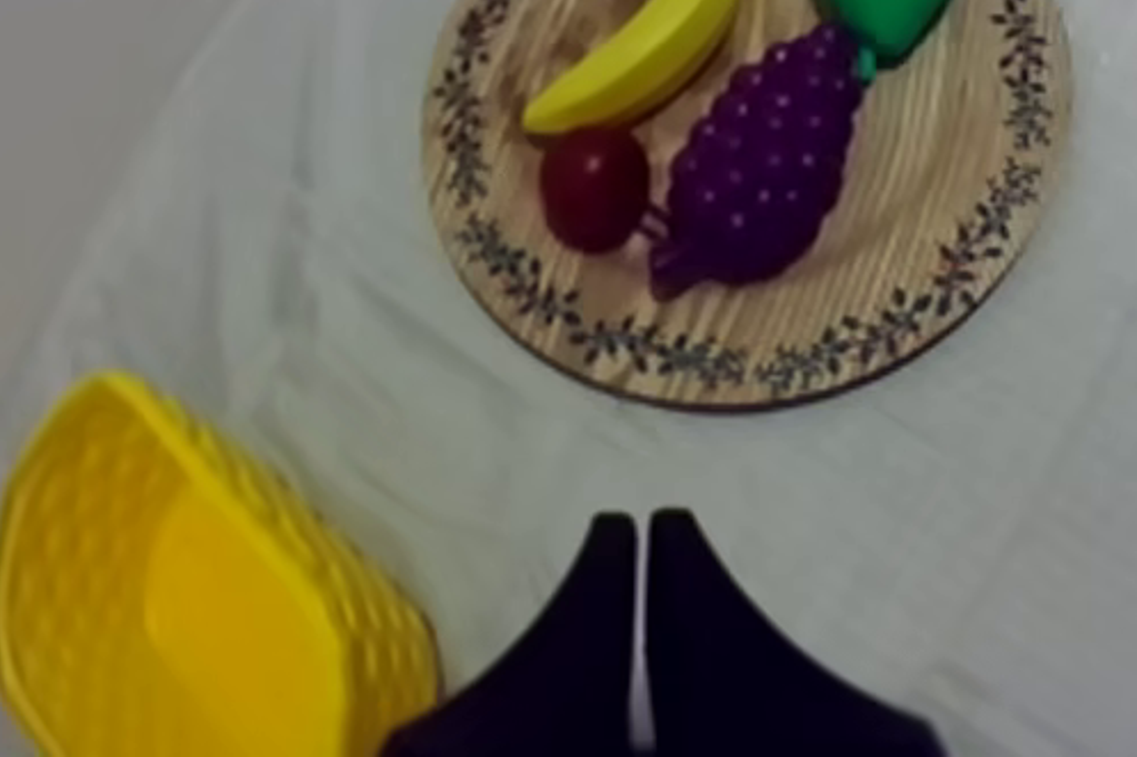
the grapes at pixel (767, 158) physical width ... 7.1 cm
depth to the grapes at pixel (767, 158) ... 37.3 cm
measured depth of the basket at pixel (172, 604) ... 44.5 cm
